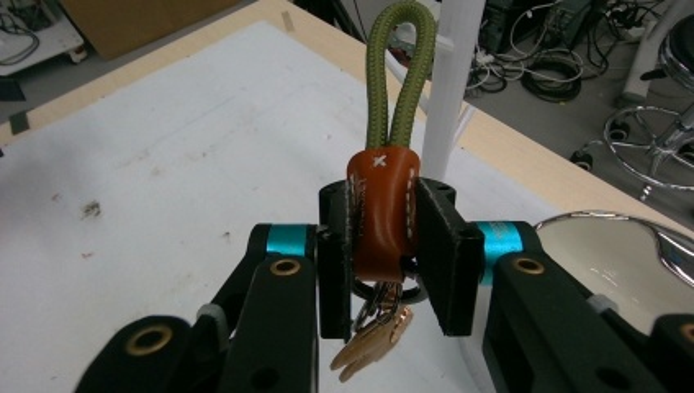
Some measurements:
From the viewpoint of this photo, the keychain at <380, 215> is 10 cm away.
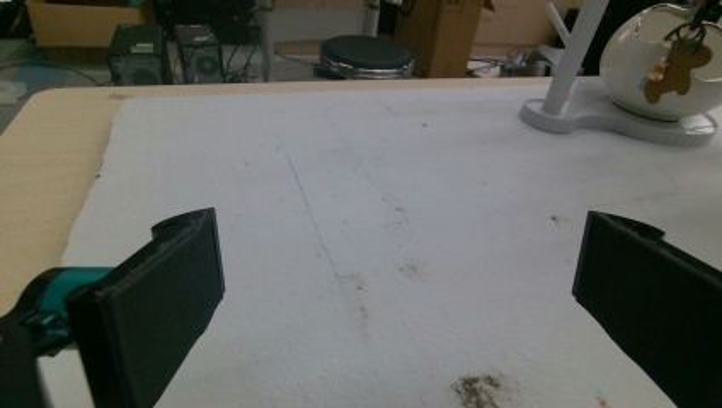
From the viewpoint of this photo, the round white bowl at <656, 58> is 37 cm away.
